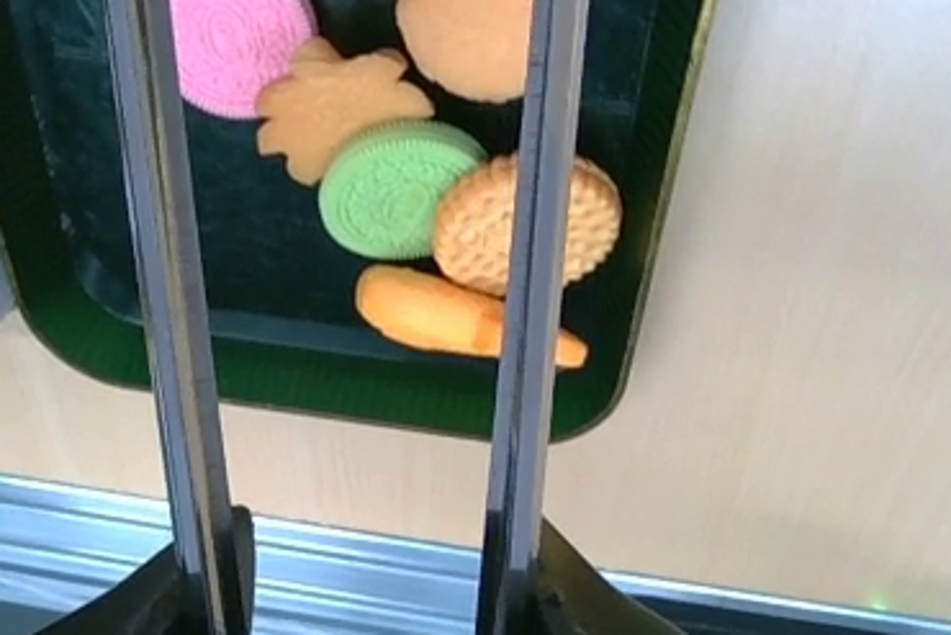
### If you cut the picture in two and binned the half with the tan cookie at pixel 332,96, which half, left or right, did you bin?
left

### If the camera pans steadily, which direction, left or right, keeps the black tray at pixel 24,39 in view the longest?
left

